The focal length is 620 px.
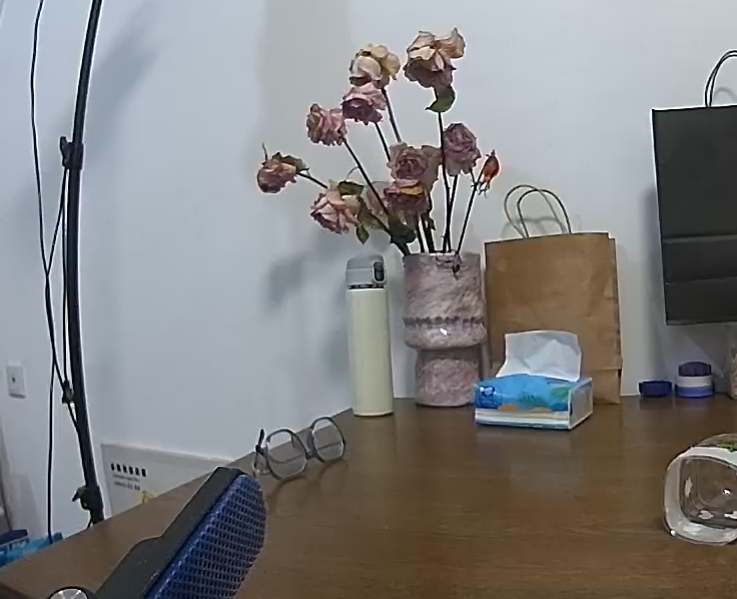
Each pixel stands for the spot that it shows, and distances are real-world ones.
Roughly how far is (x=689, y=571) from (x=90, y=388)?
144.4cm

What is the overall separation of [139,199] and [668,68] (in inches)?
45.10

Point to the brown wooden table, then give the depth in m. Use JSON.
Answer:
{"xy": [486, 588], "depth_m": 0.344}

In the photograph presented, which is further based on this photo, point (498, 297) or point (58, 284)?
point (58, 284)

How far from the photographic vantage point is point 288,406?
3.959 ft

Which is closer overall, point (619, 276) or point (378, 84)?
point (378, 84)

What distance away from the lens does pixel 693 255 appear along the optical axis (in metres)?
0.80

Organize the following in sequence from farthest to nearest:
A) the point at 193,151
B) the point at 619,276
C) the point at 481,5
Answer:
1. the point at 193,151
2. the point at 481,5
3. the point at 619,276

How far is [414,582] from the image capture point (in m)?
0.36

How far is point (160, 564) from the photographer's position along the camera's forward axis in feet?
0.28

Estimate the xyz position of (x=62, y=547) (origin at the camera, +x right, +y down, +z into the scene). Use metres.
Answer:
(-0.256, 0.191, 0.423)

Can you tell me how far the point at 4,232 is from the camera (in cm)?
159.9

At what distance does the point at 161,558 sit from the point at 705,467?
391 millimetres

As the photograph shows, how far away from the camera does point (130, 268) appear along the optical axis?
4.506 ft

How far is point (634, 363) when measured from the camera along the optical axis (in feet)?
3.10

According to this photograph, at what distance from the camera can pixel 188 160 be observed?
130.2 cm

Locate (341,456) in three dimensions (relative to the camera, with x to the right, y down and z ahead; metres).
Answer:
(-0.035, 0.177, 0.690)

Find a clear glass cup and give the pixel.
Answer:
(712, 488)

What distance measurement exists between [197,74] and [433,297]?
2.582 ft
